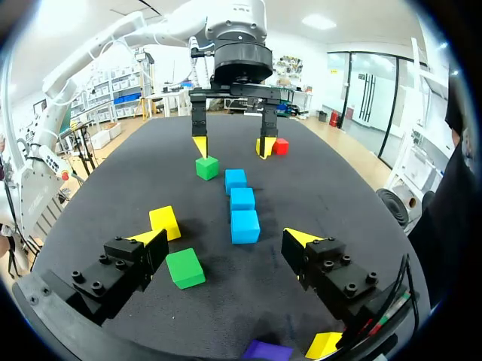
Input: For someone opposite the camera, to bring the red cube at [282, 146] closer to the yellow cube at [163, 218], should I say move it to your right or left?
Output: Right
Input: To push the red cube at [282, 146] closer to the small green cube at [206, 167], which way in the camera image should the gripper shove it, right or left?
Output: Left
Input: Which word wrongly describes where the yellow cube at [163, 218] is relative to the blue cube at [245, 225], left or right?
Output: Right
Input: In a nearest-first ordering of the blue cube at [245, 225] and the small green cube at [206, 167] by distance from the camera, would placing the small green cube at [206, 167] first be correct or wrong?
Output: Wrong
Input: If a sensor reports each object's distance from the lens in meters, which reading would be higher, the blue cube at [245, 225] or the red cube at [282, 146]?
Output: The red cube
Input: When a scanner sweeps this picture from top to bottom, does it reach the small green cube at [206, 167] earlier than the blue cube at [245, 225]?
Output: Yes
